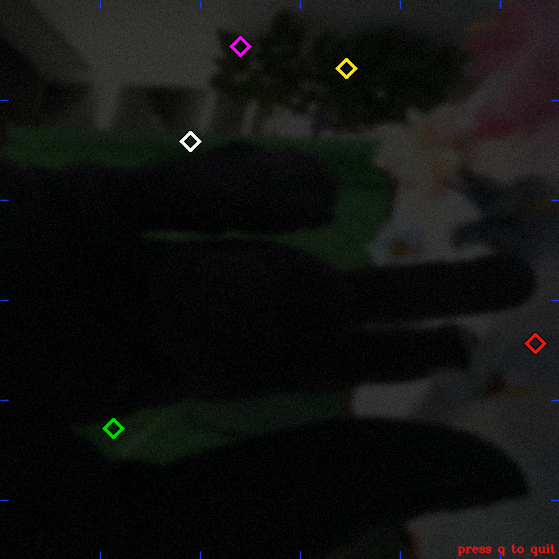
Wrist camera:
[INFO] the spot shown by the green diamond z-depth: 1.3 m
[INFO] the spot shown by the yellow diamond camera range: 1.7 m
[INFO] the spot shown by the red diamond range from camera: 0.1 m
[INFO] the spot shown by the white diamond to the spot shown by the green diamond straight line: 1.3 m
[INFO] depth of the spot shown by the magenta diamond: 1.8 m
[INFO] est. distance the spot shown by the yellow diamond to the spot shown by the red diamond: 2.1 m
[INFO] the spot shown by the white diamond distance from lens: 1.3 m
